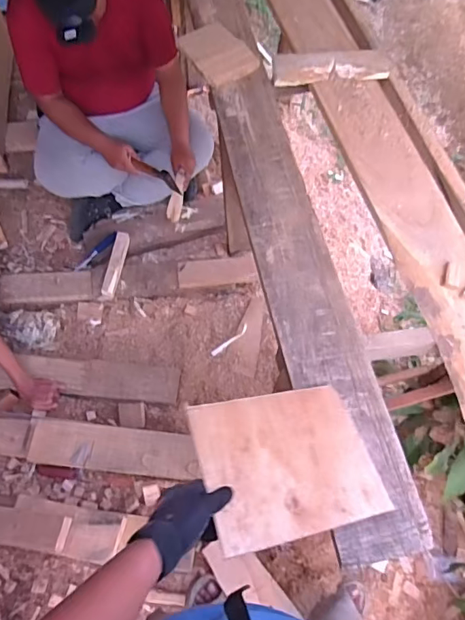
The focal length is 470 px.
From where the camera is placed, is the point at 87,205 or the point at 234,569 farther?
the point at 87,205

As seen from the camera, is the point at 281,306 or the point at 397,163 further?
the point at 397,163

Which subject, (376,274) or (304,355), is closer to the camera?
(304,355)

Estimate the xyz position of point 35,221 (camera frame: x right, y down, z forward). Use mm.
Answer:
(-745, -332, 1764)

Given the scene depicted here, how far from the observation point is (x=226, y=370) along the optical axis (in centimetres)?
153.8

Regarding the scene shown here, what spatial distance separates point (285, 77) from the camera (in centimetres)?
116.4

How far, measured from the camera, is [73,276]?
1.568 meters

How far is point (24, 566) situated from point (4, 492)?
0.205 meters

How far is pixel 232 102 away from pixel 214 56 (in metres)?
0.146

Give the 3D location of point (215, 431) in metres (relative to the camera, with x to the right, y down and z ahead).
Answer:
(-0.026, 0.187, 0.720)

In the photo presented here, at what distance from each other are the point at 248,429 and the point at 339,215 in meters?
1.656

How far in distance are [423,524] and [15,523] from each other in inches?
38.41

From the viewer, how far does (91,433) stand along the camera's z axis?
1303 mm

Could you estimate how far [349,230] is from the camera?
85.24 inches

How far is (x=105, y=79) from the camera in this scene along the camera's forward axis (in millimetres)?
1542

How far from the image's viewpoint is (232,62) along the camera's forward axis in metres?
1.188

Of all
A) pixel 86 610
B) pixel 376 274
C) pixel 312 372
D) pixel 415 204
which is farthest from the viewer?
pixel 376 274

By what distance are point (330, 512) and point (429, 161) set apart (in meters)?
0.893

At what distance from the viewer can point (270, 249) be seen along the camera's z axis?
0.974 meters

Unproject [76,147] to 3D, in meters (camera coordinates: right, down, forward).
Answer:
(-0.539, -0.560, 1.616)

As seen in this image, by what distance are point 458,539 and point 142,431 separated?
98.7cm

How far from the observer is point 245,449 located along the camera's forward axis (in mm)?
712

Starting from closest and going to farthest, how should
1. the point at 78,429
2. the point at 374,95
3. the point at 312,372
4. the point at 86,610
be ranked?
the point at 86,610
the point at 312,372
the point at 374,95
the point at 78,429
